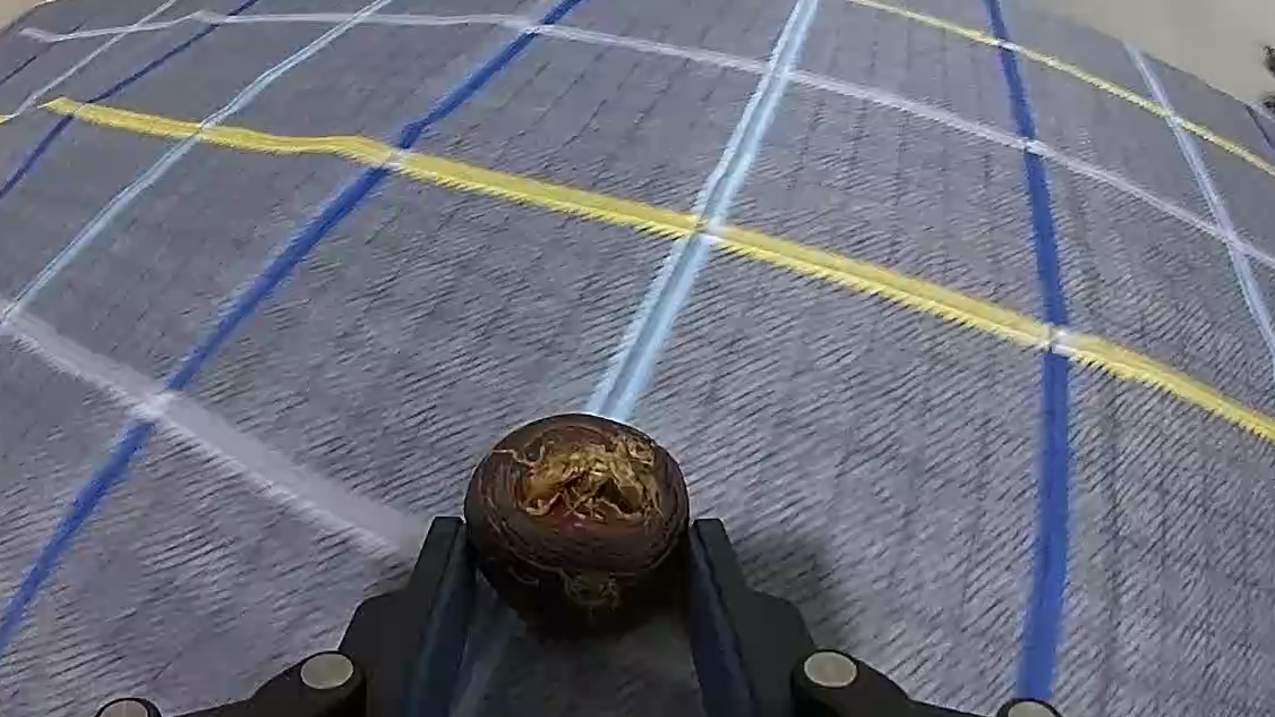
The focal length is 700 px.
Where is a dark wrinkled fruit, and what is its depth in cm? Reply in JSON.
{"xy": [578, 504], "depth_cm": 10.9}
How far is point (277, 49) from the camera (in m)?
0.292
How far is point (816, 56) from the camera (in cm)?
25.9
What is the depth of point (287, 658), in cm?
11.7
